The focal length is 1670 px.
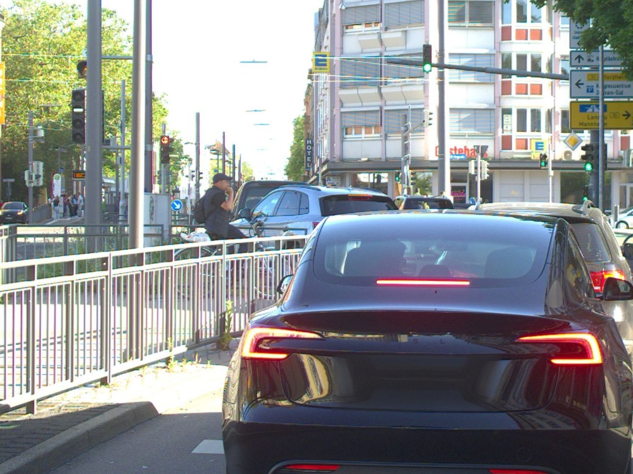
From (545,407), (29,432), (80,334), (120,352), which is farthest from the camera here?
(120,352)

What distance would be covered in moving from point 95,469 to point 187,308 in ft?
13.2

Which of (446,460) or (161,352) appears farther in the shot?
(161,352)

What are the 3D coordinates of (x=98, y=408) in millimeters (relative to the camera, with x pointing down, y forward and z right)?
(1112, 10925, -1417)

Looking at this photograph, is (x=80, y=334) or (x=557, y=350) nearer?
(x=557, y=350)

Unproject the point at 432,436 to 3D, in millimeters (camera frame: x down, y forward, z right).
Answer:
(807, 6787, 472)

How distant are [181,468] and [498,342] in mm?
3030

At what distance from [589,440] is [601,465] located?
0.11 m

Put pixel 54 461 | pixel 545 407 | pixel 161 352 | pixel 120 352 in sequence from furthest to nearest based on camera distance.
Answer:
pixel 161 352 → pixel 120 352 → pixel 54 461 → pixel 545 407

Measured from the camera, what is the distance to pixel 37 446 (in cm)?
925

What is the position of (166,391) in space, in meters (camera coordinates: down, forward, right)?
(1.09, 11.83, -1.06)

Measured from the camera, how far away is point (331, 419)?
694 centimetres

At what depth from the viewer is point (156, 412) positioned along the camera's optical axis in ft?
36.2

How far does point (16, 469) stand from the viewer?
858cm

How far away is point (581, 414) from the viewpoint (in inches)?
270

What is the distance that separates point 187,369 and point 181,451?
10.7 feet

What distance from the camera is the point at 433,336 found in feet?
22.5

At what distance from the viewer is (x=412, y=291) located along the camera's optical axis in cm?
724

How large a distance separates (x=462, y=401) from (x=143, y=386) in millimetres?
5554

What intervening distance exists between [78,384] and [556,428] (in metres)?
4.90

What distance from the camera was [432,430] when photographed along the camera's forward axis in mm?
6813

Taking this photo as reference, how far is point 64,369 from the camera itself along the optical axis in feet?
35.1
